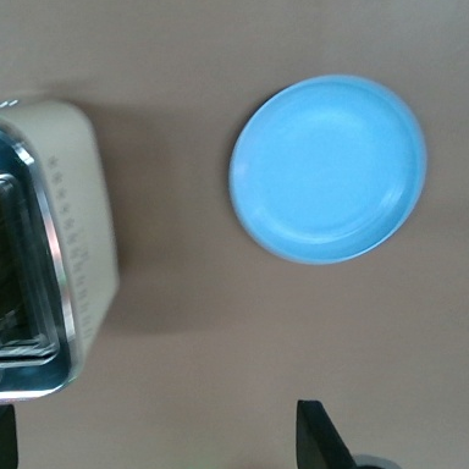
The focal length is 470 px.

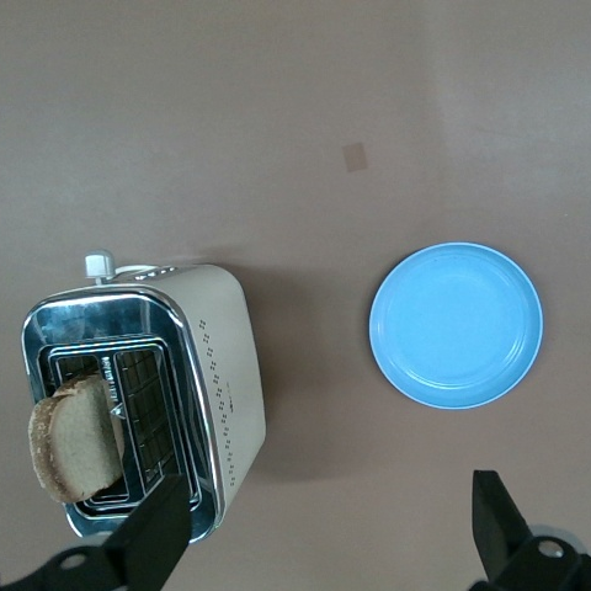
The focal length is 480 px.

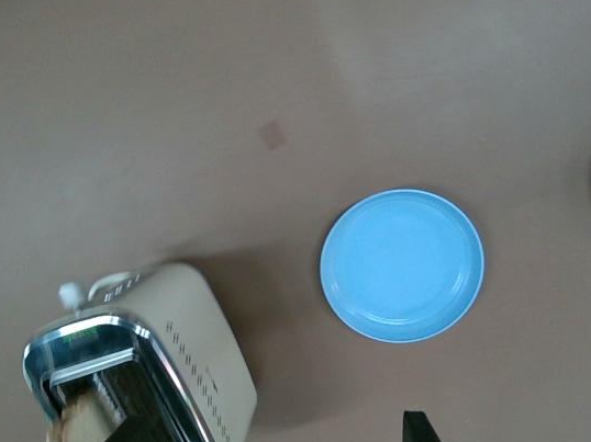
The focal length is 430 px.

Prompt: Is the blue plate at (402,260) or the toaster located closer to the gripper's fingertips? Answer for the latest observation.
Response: toaster

